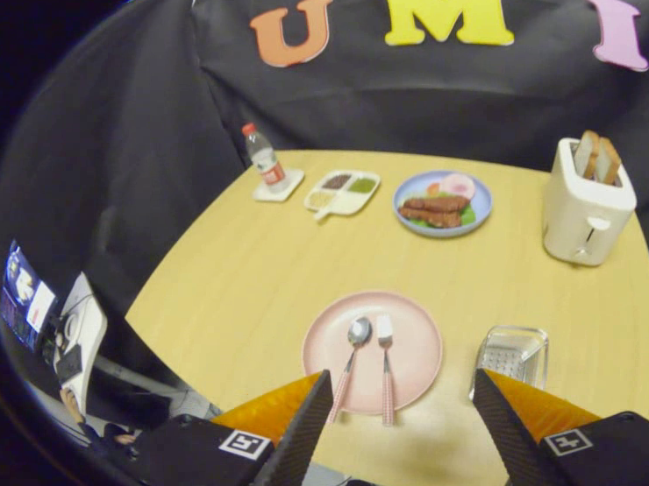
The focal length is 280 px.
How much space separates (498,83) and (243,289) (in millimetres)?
741

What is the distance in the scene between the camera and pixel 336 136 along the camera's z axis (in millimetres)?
824

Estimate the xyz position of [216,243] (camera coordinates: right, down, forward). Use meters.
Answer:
(-0.274, 0.000, 0.668)

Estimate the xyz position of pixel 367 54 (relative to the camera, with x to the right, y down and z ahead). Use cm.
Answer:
(5.9, -55.2, 56.1)

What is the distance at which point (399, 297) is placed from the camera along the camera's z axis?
395 mm

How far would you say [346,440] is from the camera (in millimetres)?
280

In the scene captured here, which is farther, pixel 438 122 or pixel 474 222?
pixel 438 122

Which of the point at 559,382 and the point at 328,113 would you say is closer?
the point at 559,382

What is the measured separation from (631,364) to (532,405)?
14.80 inches

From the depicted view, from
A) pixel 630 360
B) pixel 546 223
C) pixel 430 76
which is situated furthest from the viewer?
pixel 430 76

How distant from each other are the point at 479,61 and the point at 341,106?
406 mm

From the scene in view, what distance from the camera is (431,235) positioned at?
478 millimetres

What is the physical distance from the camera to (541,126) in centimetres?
46.2

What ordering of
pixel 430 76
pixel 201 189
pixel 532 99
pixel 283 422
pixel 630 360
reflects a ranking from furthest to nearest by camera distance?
pixel 201 189 → pixel 430 76 → pixel 532 99 → pixel 630 360 → pixel 283 422

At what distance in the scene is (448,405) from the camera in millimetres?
275

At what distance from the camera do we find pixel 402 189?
22.59 inches

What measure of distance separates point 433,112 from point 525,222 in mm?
395

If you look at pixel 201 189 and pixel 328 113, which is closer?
pixel 328 113

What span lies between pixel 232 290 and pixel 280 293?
11.2 centimetres

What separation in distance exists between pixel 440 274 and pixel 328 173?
1.425 ft

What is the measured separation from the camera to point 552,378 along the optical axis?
0.235 meters

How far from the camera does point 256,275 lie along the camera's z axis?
0.547m

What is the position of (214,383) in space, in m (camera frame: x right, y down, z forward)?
(-0.209, 0.258, 0.396)
